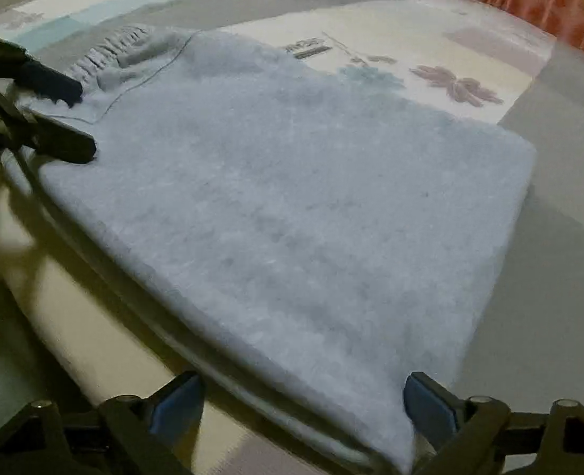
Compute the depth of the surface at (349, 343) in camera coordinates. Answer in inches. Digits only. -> 5.6
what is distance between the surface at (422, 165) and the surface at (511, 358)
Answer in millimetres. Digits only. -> 119
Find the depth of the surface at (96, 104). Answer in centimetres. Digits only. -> 24.8
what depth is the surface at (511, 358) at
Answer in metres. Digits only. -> 0.166
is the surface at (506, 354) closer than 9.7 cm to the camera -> nope
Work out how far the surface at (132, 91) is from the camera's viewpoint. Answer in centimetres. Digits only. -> 25.4
